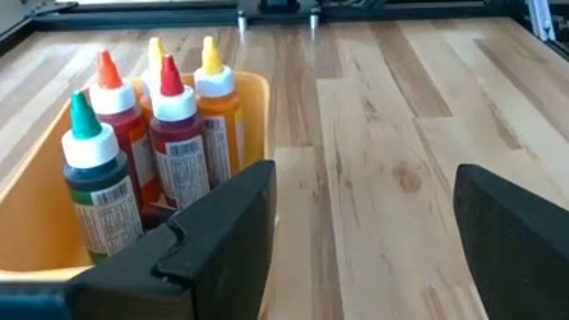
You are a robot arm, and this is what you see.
**Question:** the yellow bin located at column 31, row 223 less than 600 millimetres from the end effector fingertips
A) Yes
B) No
**Answer:** A

